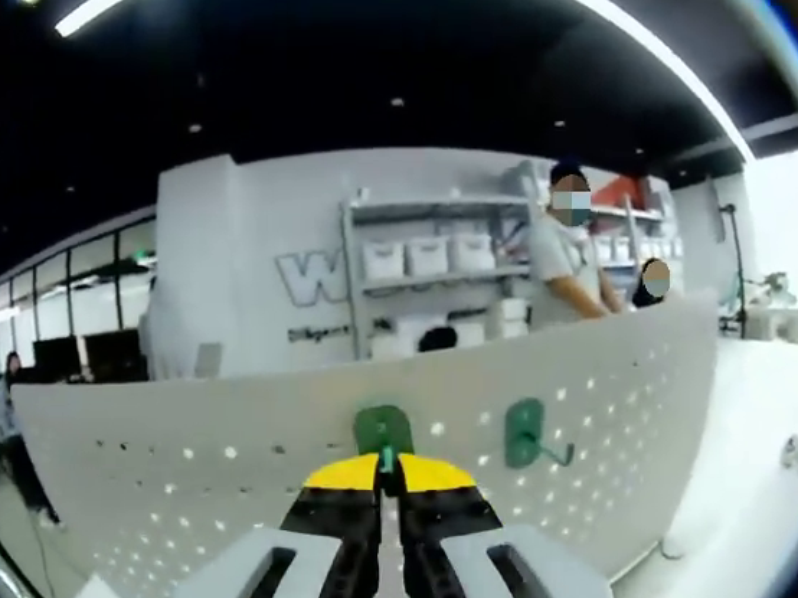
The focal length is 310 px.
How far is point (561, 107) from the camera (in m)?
2.029
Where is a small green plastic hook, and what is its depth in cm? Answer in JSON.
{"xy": [383, 430], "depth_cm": 12.7}
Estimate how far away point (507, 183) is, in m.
2.600
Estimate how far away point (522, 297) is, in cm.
259.7
